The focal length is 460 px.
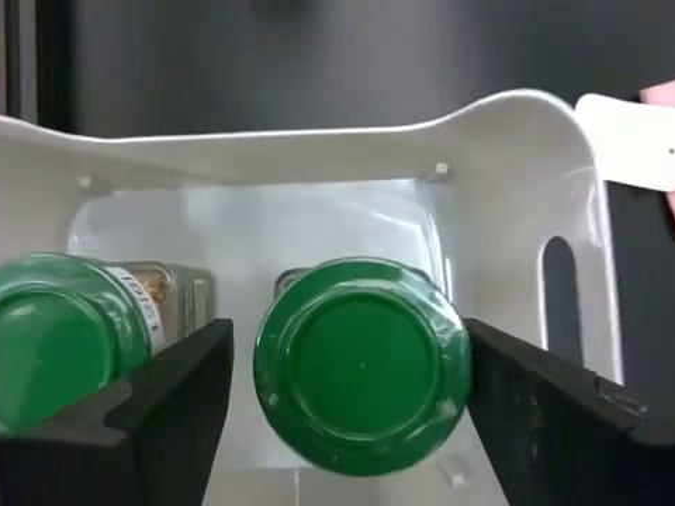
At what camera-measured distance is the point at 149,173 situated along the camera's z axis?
0.172 meters

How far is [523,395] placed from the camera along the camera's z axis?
7.9cm

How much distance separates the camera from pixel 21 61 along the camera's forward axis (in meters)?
0.183

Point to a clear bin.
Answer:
(273, 135)

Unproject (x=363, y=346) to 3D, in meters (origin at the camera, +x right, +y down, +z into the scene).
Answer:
(0.005, 0.019, 0.091)

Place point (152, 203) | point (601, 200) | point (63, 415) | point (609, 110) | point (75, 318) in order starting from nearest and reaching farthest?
point (63, 415) → point (75, 318) → point (601, 200) → point (152, 203) → point (609, 110)

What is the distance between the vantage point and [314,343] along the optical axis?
0.091 metres

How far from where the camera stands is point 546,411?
74mm

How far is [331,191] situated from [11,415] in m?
0.143

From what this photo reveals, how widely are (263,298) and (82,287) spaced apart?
0.111 metres

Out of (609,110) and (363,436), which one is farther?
(609,110)

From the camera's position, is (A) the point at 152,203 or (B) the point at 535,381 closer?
(B) the point at 535,381

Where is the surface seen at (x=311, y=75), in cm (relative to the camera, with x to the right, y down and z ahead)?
(-1.2, -8.1, 20.9)

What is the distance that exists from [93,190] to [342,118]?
11.2cm

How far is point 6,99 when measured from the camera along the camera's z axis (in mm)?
181

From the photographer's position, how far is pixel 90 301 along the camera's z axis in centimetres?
8.8

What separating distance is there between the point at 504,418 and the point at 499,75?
176mm

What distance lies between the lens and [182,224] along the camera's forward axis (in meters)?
0.194
